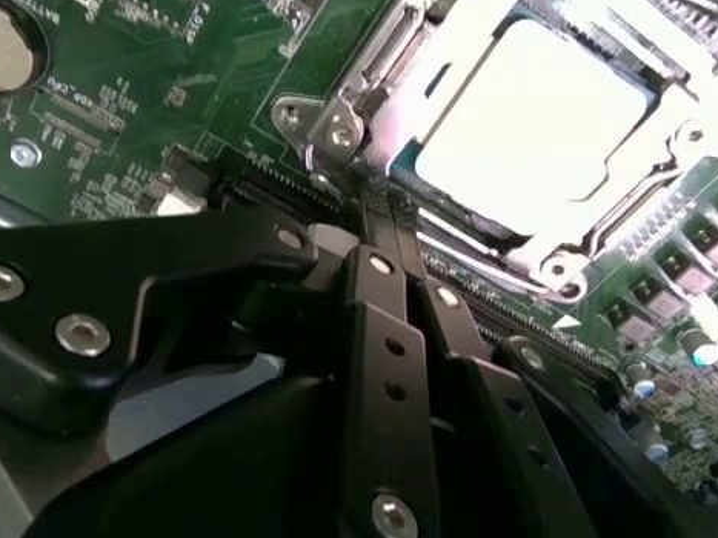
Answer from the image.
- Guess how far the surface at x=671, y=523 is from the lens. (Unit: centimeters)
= 8.6
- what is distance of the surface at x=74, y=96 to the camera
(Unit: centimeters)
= 14.5
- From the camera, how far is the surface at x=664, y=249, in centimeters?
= 17.2
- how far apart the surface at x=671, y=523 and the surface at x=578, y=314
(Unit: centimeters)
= 10.3
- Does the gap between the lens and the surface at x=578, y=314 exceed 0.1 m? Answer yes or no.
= Yes
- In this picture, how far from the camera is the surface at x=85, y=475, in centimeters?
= 6.6
